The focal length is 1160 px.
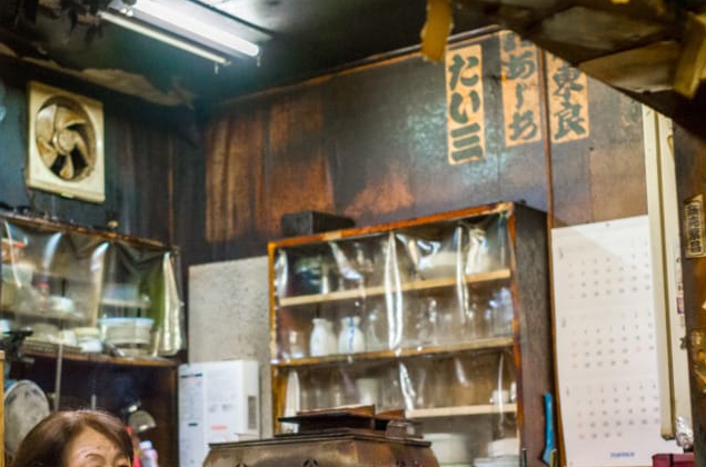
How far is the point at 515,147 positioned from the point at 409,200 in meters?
0.64

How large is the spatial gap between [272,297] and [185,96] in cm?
146

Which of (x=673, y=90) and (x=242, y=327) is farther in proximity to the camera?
(x=242, y=327)

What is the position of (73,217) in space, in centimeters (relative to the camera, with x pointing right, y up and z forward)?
(-147, 9, 607)

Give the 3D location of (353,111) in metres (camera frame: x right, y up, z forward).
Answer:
(0.00, 0.67, 6.46)

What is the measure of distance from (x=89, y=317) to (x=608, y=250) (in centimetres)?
257

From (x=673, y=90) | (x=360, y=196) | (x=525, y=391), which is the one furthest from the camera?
(x=360, y=196)

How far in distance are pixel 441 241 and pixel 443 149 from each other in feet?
1.90

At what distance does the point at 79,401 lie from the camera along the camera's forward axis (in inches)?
232

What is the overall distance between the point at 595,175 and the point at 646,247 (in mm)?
470

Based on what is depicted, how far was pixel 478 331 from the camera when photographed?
5663 millimetres

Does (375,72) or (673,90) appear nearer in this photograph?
(673,90)

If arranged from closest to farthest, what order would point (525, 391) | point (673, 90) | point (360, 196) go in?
1. point (673, 90)
2. point (525, 391)
3. point (360, 196)

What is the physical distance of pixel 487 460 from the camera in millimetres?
5362

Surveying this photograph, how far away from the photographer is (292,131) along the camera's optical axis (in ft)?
21.8

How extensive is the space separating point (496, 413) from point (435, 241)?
93 centimetres

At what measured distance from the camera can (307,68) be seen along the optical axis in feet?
21.5

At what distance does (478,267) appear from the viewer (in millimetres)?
5590

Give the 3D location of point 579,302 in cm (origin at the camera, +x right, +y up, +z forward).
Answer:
(105, -33, 550)

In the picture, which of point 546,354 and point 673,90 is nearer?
point 673,90

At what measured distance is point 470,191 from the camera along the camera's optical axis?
6052 mm

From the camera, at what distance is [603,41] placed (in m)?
2.10

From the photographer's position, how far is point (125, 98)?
6.55m
